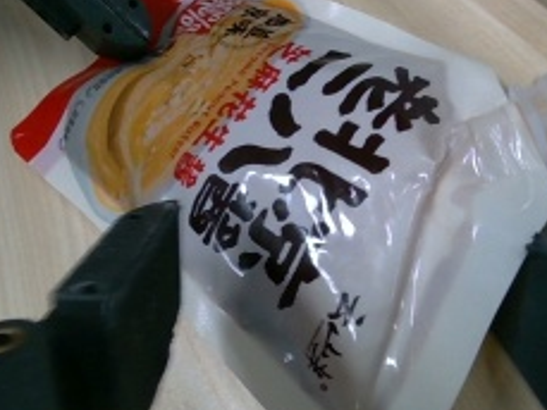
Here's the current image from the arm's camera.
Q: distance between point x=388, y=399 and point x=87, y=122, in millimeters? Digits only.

112

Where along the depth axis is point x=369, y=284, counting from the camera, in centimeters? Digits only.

9.9

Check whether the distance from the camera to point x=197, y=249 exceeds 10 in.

no

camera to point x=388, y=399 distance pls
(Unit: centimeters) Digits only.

9.8

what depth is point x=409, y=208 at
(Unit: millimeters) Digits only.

100

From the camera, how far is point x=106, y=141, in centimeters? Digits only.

14.6

